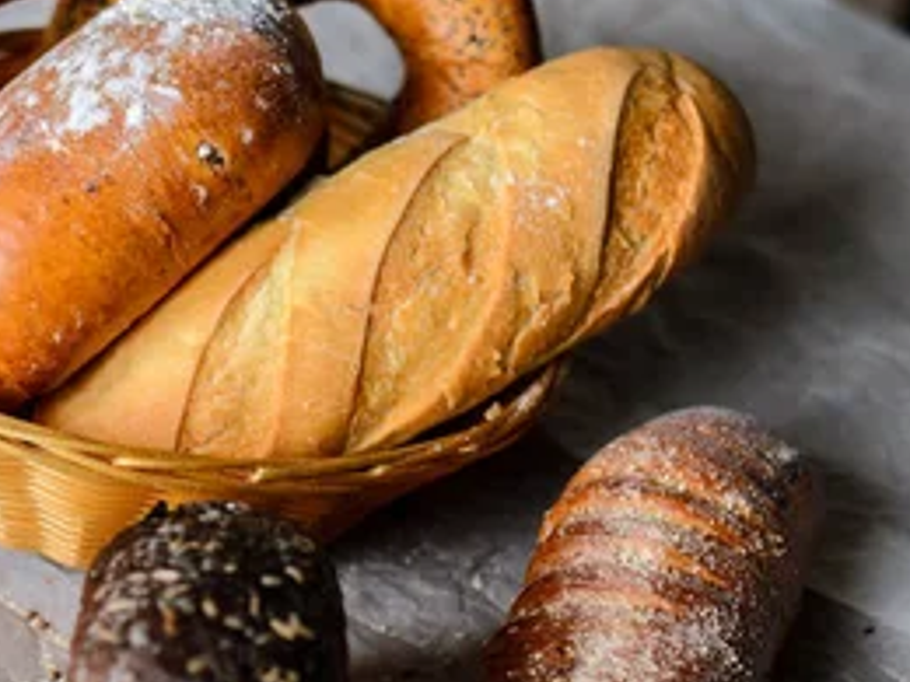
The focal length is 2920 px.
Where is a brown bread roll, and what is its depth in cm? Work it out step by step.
Pixel: (432, 267)
Edge pixels: (82, 435), (740, 113)
Size in the image = sqrt((740 - 82)^2 + (435 - 113)^2) = 733 px
Physical size: about 18.5 cm
Distance = focal length * physical size / size in the image = 2920 * 18.5 / 733 = 73.7 cm
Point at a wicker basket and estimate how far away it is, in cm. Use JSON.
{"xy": [92, 473], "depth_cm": 72.1}
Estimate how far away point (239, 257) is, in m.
0.737
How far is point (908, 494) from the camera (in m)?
0.831
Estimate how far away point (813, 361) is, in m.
0.877
